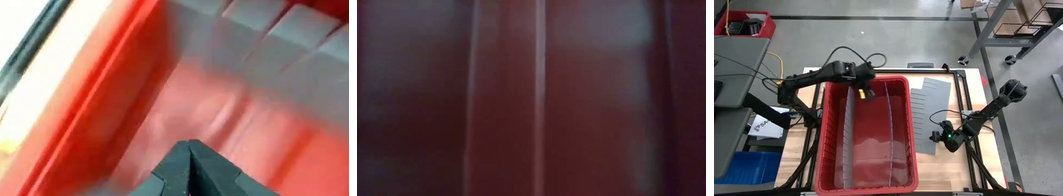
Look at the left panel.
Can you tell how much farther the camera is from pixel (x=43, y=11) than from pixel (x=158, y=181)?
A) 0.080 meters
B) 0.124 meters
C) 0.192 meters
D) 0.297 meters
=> D) 0.297 meters
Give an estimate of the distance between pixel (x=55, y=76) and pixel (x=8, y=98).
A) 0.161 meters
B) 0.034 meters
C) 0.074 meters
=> C) 0.074 meters
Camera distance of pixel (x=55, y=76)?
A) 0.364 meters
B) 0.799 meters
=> A) 0.364 meters
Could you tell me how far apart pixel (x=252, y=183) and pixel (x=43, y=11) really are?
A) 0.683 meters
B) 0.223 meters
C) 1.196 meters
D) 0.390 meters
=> D) 0.390 meters
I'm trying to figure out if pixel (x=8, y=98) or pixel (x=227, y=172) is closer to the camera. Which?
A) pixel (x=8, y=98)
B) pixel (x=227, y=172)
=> B) pixel (x=227, y=172)
